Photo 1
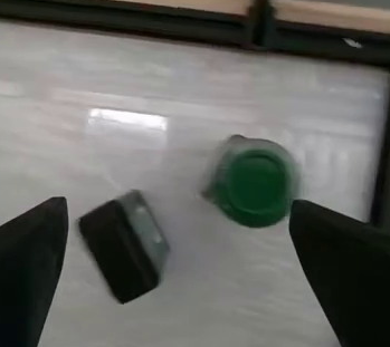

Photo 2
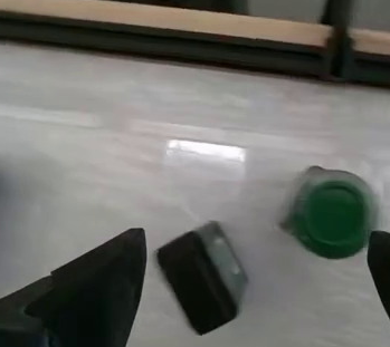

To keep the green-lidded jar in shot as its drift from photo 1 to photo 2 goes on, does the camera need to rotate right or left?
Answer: Right
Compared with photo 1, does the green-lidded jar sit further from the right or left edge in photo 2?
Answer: Left
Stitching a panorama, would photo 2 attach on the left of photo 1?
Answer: Yes
